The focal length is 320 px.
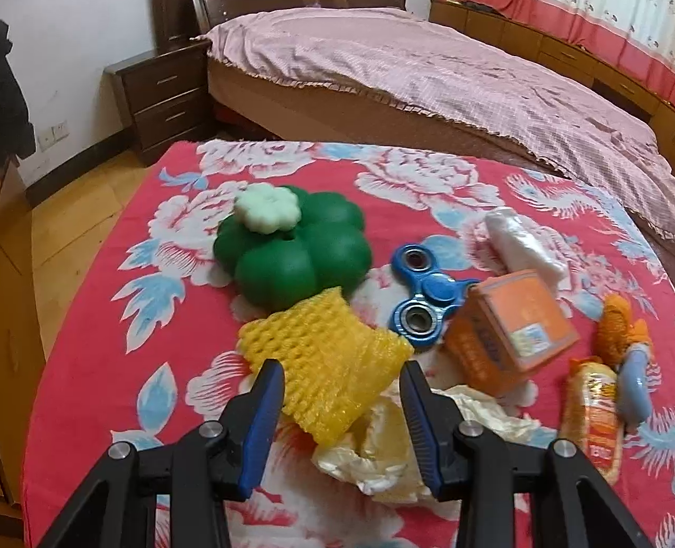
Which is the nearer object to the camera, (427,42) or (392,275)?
(392,275)

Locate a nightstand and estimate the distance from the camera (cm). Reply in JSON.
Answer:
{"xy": [161, 96], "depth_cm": 110.2}

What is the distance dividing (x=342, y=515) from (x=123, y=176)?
1.62m

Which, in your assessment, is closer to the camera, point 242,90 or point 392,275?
point 392,275

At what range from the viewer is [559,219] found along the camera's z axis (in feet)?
0.84

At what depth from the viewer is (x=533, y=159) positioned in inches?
22.11

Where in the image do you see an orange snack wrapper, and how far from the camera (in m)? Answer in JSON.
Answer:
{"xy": [594, 416], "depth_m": 0.114}

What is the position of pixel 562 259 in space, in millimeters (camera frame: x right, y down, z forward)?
(184, -14, 218)

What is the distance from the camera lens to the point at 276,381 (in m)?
0.11

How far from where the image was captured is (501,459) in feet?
0.20

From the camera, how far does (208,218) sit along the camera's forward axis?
0.23 metres

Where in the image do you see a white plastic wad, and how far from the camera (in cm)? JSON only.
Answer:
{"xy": [523, 240], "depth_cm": 18.5}

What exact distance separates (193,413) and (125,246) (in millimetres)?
144

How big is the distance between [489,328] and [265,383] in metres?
0.09

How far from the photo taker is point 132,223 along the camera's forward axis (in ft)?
0.73

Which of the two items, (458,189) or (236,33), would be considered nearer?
(458,189)

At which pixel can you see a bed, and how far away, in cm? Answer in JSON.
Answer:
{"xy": [429, 75], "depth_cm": 72.8}

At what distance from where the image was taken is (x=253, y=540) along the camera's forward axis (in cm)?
9.9

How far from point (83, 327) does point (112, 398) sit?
59 mm

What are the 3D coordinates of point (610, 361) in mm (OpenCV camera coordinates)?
(172, 54, 143)

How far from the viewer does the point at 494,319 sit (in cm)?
12.1

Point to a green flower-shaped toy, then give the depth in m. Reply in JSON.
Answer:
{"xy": [292, 248], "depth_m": 0.169}

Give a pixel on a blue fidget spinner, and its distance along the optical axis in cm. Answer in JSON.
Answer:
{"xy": [429, 293], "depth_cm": 17.7}
